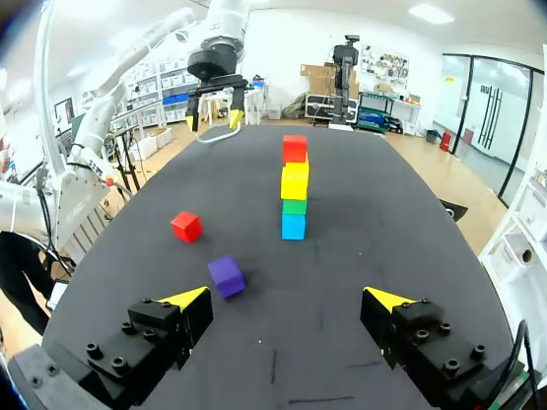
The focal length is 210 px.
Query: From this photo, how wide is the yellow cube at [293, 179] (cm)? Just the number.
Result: 2.9
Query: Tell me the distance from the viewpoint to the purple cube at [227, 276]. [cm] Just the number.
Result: 19.5
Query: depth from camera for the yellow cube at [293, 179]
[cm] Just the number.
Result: 24.0
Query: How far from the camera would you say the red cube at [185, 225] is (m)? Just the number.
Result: 0.253
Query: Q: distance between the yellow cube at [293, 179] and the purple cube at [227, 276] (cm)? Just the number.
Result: 13.0
